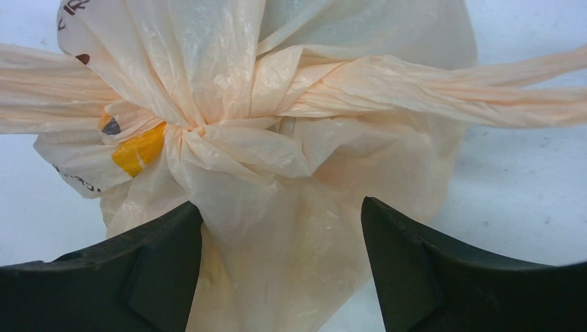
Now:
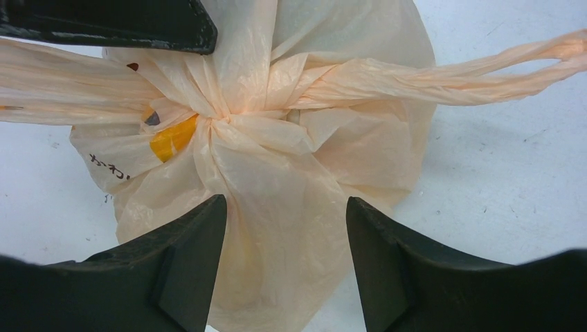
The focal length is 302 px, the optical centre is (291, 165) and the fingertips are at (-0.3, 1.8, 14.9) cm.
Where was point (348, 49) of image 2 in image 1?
[361, 43]
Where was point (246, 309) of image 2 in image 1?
out of view
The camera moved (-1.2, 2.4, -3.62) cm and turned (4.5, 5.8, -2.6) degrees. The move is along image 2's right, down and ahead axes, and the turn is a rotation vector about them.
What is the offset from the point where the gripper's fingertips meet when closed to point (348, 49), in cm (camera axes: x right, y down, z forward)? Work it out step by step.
Same point in image 1: (361, 43)
Lens distortion: small
Without the rotation = (361, 43) rotated by (-4.5, -5.8, 2.6) degrees = (333, 74)
Parallax in y = 74 − 49 = 25 px
Pixels from centre = 74 − 165 = -91 px
Depth = (focal length × move down − pixels from centre × move ahead) ÷ parallax = (302 × 2.4 − (-91) × (-3.62)) ÷ 25 = (724.8 − 329.42) ÷ 25 = 395.38 ÷ 25 = 15.8 cm
Right of the camera = (x − centre x) × depth ÷ focal length = (348 − 291) × 15.8 ÷ 302 = 3.0 cm
Down from the camera = (y − centre y) × depth ÷ focal length = (49 − 165) × 15.8 ÷ 302 = -6.1 cm
From the fingertips = (right, down, depth) − fingertips = (3.0, -6.1, 15.8) − (-0.3, 1.8, 14.9) = (3.3, -7.9, 0.9) cm
If I closed now, would that point be between the fingertips? no
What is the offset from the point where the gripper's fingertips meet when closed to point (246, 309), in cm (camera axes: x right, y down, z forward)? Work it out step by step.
Same point in image 1: out of view, so can't triangulate
Depth ≈ 16.7 cm
Right of the camera = (x − centre x) × depth ÷ focal length = (246 − 291) × 16.7 ÷ 302 = -2.5 cm
Down from the camera = (y − centre y) × depth ÷ focal length = (309 − 165) × 16.7 ÷ 302 = 8.0 cm
From the fingertips = (right, down, depth) − fingertips = (-2.5, 8.0, 16.7) − (-0.3, 1.8, 14.9) = (-2.2, 6.2, 1.8) cm
If I closed now, would that point be between the fingertips? no
